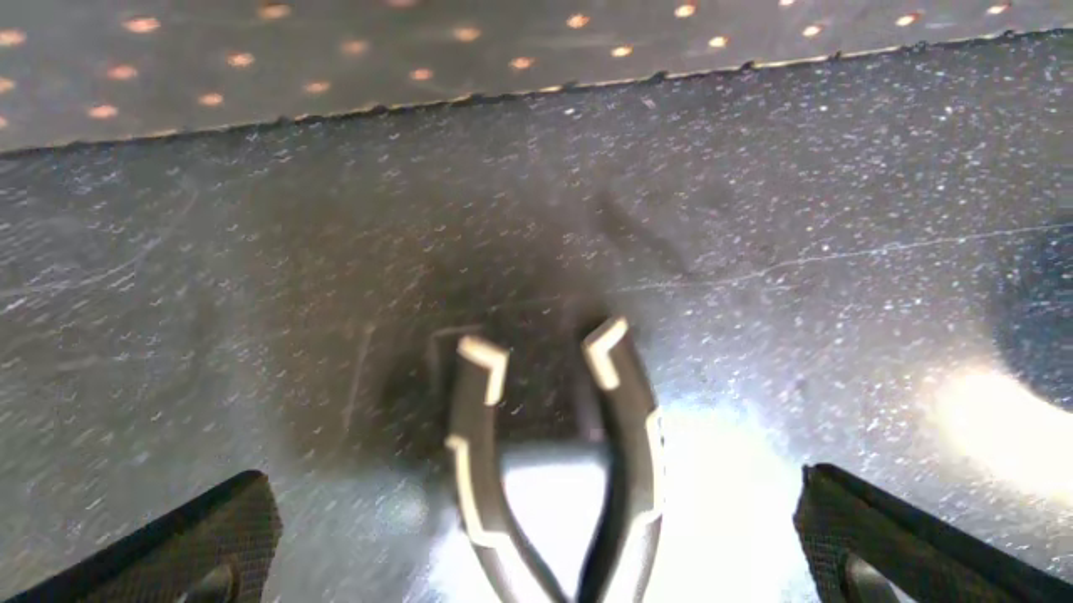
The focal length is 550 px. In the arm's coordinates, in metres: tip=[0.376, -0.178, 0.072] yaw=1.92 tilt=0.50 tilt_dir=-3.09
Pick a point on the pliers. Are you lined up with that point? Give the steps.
Pliers: pixel (621, 560)
Where the gripper would land: (506, 429)
Error right in the picture ≈ 0.029 m
Error up in the picture ≈ -0.031 m
Picture right, in the arm's axes = (cos(yaw), sin(yaw)) = (cos(1.92), sin(1.92)) = (-0.342, 0.940)
Picture up, in the arm's axes = (-sin(yaw), cos(yaw)) = (-0.940, -0.342)
Move = error right × picture right + error up × picture up = 0.029 × (-0.342, 0.940) + (-0.031) × (-0.940, -0.342) = (0.019, 0.038) m
Goal = tip + move = (0.376, -0.178) + (0.019, 0.038) = (0.395, -0.140) m
Length of the move = √(0.019² + 0.038²) = 0.042 m
Lined up (within 0.02 m)? 0.042 ≥ 0.02, so no
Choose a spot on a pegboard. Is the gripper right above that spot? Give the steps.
Pegboard: pixel (121, 67)
Where the gripper would land: (506, 429)
Error right in the picture ≈ -0.092 m
Error up in the picture ≈ 0.089 m
Picture right, in the arm's axes = (cos(yaw), sin(yaw)) = (cos(1.92), sin(1.92)) = (-0.342, 0.940)
Picture up, in the arm's axes = (-sin(yaw), cos(yaw)) = (-0.940, -0.342)
Move = error right × picture right + error up × picture up = -0.092 × (-0.342, 0.940) + 0.089 × (-0.940, -0.342) = (-0.052, -0.117) m
Goal = tip + move = (0.376, -0.178) + (-0.052, -0.117) = (0.324, -0.295) m
Length of the move = √((-0.052)² + (-0.117)²) = 0.128 m
Lined up (within 0.02 m)? 0.128 ≥ 0.02, so no
